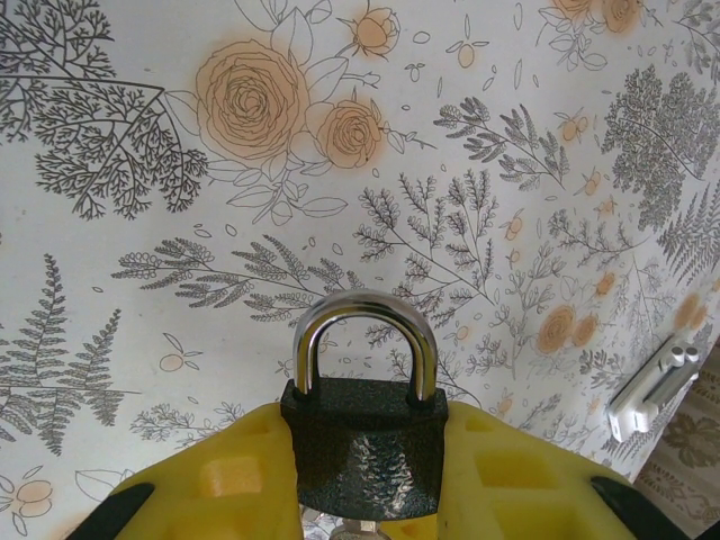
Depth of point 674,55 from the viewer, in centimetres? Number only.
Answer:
27.0
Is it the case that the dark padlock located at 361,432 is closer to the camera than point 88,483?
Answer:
Yes
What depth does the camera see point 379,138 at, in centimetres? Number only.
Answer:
18.4
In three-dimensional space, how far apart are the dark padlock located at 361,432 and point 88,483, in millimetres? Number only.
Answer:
153
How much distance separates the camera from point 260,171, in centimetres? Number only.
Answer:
16.3
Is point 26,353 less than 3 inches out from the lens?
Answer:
No
